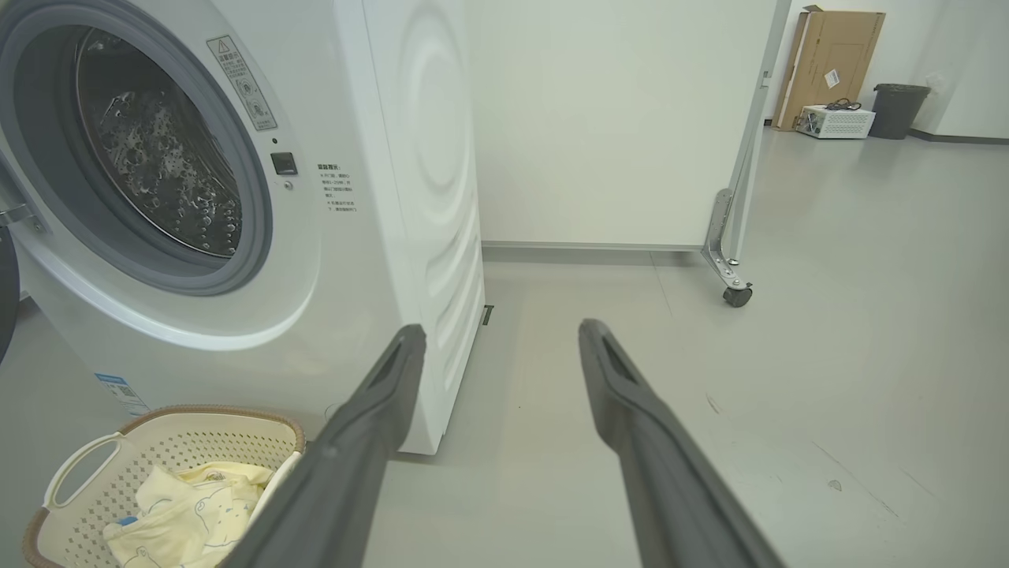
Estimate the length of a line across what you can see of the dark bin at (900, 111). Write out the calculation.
Physical size ≈ 25.4 cm
Edge pixels: (872, 108), (916, 113)
Size in the image = √((916 − 872)² + (113 − 108)²) = 44 px
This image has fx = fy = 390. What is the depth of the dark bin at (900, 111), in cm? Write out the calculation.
Distance = focal length × physical size ÷ size in the image = 390 × 25.4 ÷ 44 = 225.1 cm
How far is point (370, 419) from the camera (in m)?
0.081
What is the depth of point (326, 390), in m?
0.544
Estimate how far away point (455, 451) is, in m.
0.638
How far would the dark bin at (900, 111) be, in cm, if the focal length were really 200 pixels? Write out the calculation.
Distance = focal length × physical size ÷ size in the image = 200 × 25.4 ÷ 44 = 115.5 cm
